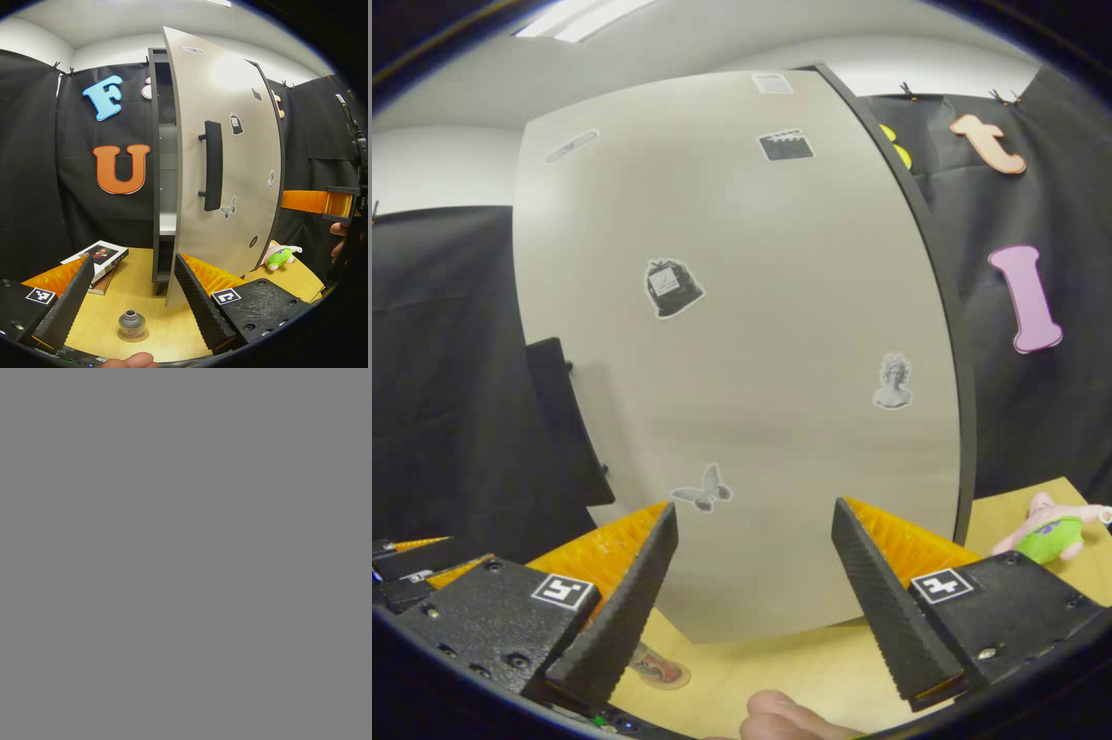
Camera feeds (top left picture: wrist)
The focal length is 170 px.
Out of the point at 103,228 and the point at 18,182, which one is the farther away? Answer: the point at 103,228
Can you tell how far the point at 30,178 is from the camera? Roughly is fine. Answer: ~54 centimetres
what is distance of the point at 74,115 to the camera
Roughly is fine. Answer: ~72 centimetres
What's the camera's distance to the point at 157,262? Roughly is fine. Answer: ~41 centimetres
Could you tell me how far apart the point at 74,115 and the point at 30,178 really are? Roughly is fine. Answer: ~49 centimetres
Is the point at 87,135 less than 200 centimetres away from where the picture was taken? Answer: yes
